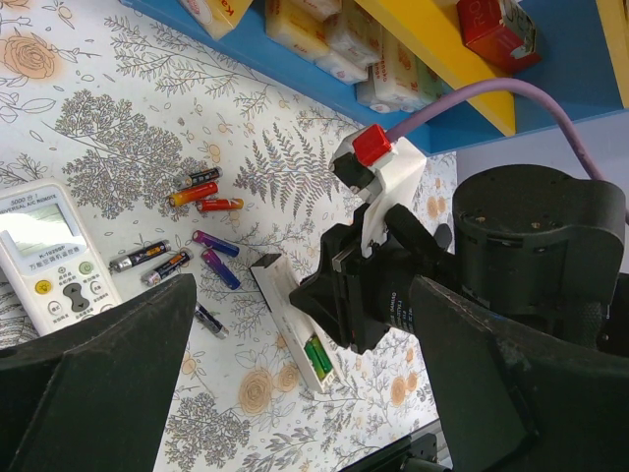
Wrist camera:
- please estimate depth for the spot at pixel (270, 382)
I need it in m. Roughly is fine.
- 0.37 metres.
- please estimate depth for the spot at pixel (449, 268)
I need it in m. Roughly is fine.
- 0.24 metres.
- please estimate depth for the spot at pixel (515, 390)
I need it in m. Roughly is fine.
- 0.08 metres.
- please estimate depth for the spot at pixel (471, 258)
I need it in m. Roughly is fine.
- 0.19 metres.
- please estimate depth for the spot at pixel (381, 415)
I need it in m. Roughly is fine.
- 0.50 metres.
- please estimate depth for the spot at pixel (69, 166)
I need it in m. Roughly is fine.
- 0.26 metres.
